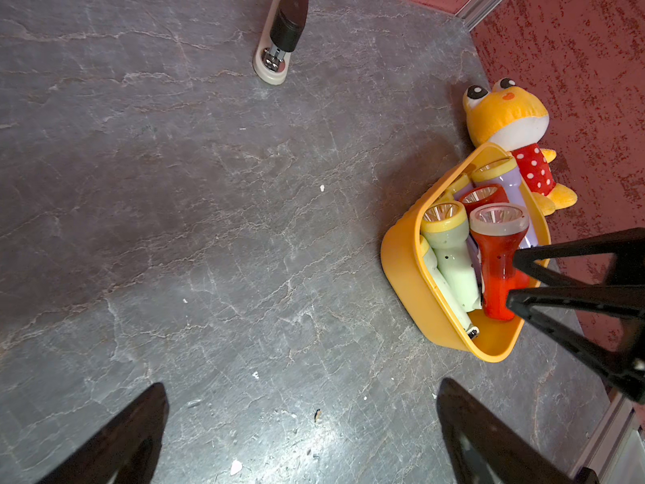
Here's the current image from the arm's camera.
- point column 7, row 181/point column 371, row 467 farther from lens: point column 371, row 467
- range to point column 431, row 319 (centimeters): 28
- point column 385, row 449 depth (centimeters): 27
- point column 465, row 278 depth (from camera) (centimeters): 31
